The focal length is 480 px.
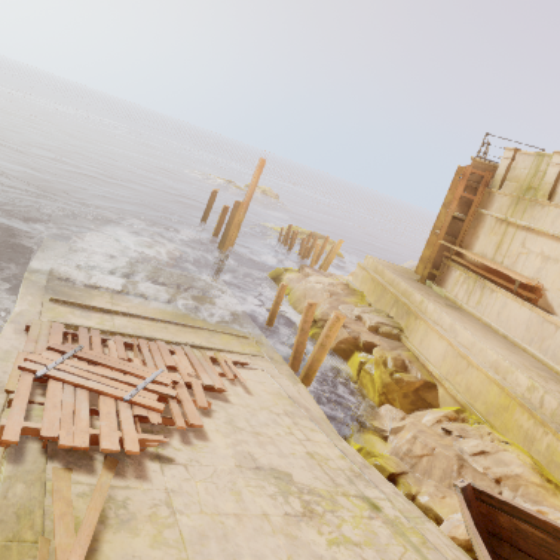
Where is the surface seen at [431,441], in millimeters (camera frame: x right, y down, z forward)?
(3190, 3345, 10747)

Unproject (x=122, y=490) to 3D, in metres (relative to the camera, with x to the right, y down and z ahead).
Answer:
(-1.95, 2.55, 6.21)

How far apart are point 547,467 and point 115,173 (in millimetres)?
39138

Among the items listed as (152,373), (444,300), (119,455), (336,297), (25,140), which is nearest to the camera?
(119,455)

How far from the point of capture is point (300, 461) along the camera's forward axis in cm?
843

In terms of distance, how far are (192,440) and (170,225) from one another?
2331cm

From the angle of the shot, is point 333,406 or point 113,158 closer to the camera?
point 333,406

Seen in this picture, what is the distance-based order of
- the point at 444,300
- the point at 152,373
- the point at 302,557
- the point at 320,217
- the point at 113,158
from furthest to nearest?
the point at 320,217, the point at 113,158, the point at 444,300, the point at 152,373, the point at 302,557

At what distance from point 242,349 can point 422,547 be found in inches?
294

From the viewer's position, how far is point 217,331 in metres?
14.3

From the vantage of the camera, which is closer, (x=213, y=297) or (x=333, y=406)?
(x=333, y=406)

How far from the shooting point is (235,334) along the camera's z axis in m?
14.5

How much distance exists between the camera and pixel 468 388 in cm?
1260

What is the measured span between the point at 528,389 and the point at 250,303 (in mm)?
12283

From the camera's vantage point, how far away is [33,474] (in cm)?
586

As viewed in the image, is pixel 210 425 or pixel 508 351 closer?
pixel 210 425

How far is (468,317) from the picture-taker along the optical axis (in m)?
15.4

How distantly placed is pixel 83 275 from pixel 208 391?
23.6 ft

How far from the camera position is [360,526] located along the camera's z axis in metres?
6.98

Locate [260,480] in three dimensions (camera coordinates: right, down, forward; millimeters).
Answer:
(-301, 2862, 7394)

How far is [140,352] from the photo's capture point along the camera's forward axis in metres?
11.2

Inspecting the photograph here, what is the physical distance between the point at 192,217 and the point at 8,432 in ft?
96.3

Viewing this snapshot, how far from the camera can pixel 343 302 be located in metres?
17.7
